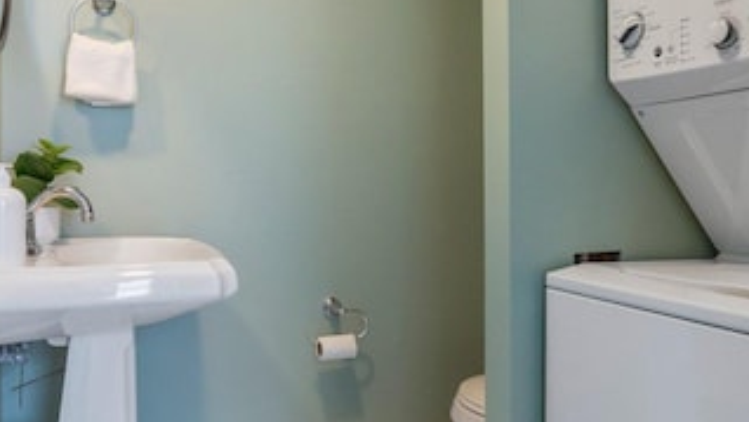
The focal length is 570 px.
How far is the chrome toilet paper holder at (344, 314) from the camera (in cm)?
185.7
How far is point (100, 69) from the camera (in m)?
1.546
